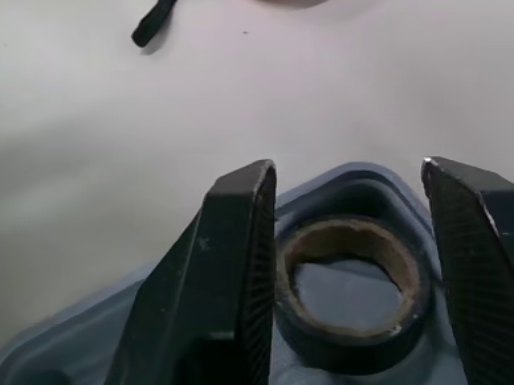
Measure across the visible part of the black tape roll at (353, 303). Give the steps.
True size ~ 4.0 cm
Endpoints: (353, 218), (353, 373)
Size in pixels = 373 - 218 = 155 px
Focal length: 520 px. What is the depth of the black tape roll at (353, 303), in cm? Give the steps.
Distance from the camera = focal length * true size / size in pixels = 520 * 4.0 / 155 = 13.4 cm
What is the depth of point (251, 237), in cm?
7.0
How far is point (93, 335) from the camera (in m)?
0.132
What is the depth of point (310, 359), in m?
0.129
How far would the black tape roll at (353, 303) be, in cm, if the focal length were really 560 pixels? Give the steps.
Distance from the camera = focal length * true size / size in pixels = 560 * 4.0 / 155 = 14.5 cm
